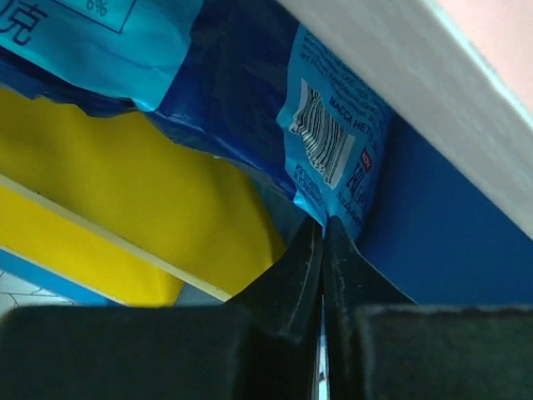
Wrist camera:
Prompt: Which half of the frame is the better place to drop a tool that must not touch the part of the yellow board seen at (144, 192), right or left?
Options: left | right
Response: right

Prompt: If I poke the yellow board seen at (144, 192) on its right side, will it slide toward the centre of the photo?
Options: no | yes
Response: no

